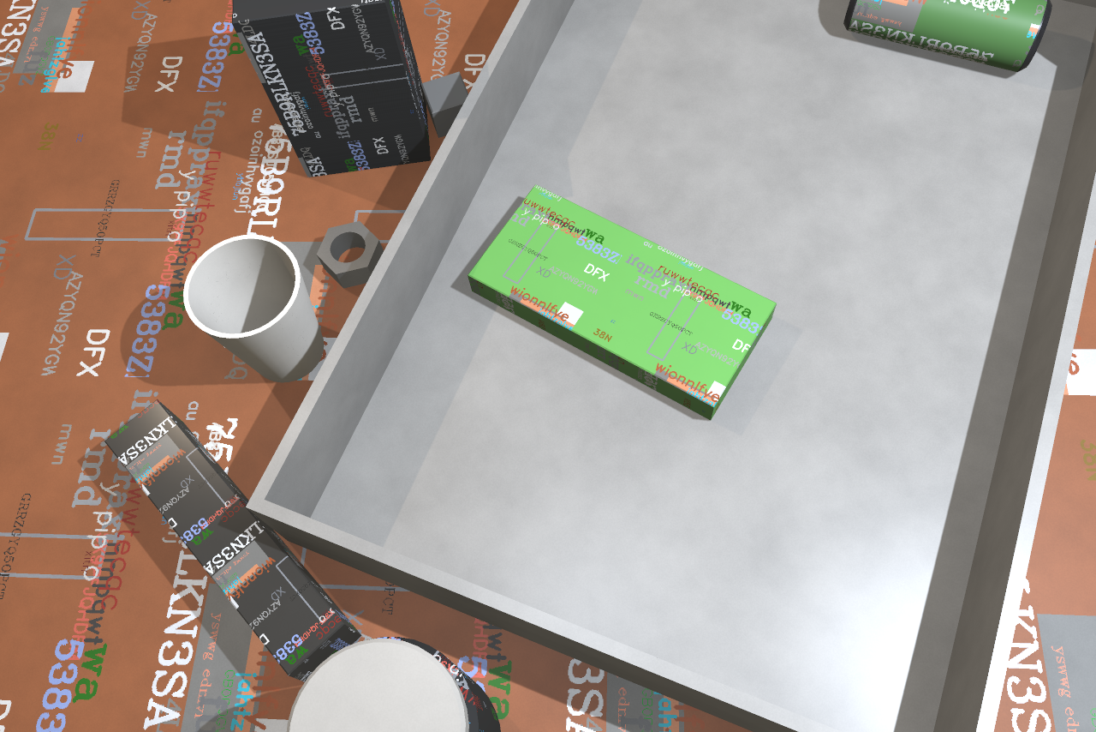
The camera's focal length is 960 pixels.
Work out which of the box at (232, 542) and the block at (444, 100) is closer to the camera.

box

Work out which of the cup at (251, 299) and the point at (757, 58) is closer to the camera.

cup at (251, 299)

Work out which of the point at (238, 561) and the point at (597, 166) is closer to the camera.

point at (238, 561)

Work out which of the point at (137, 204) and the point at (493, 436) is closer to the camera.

point at (493, 436)

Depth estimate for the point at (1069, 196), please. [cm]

63.0

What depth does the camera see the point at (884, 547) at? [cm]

57.1

